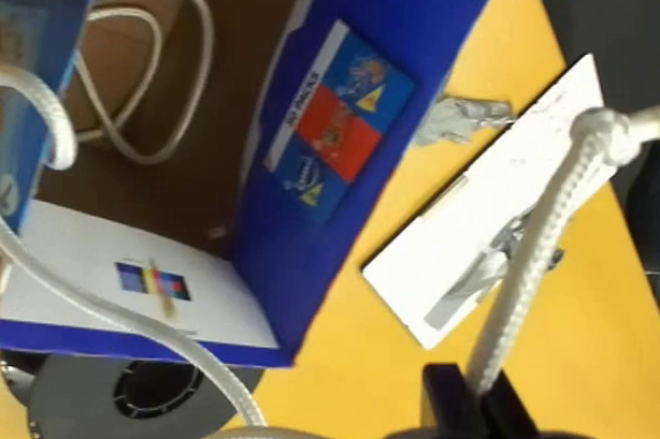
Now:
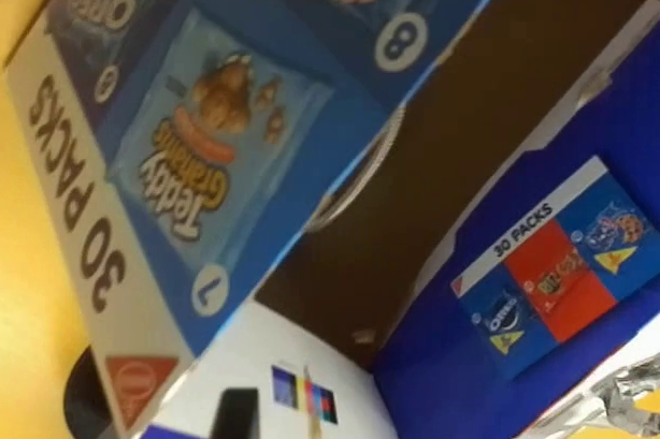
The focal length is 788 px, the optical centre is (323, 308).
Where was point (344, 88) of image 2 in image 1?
[53, 6]
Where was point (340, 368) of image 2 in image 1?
[190, 258]
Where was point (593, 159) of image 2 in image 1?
[337, 22]
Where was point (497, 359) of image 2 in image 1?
[310, 212]
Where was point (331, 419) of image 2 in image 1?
[184, 297]
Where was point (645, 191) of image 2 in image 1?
[379, 36]
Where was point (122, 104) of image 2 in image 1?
out of view
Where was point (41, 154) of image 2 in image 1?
out of view
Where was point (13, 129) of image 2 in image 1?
out of view
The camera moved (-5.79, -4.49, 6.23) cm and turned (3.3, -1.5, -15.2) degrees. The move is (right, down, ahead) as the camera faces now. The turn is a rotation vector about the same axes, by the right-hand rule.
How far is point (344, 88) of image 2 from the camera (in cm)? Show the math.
Same point in image 1: (53, 6)
Lens distortion: small
Corrected for the turn = (53, 6) rotated by (-3.3, 1.5, 15.2) degrees = (161, 3)
Parallax in x = 161 - 344 = -183 px
Pixels from centre = 161 - 323 = -162 px
Depth = (focal length × move right - pixels from centre × move ahead) / parallax = (788 × (-5.79) - (-162) × 6.23) / (-183) = (-4562.52 - (-1009.26)) / (-183) = -3553.26 / (-183) = 19.4 cm
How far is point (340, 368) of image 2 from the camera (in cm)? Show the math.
Same point in image 1: (190, 258)
Lens distortion: small
Corrected for the turn = (190, 258) rotated by (-3.3, 1.5, 15.2) degrees = (223, 273)
Parallax in x = 223 - 340 = -117 px
Pixels from centre = 223 - 323 = -100 px
Depth = (focal length × move right - pixels from centre × move ahead) / parallax = (788 × (-5.79) - (-100) × 6.23) / (-117) = (-4562.52 - (-623)) / (-117) = -3939.52 / (-117) = 33.7 cm
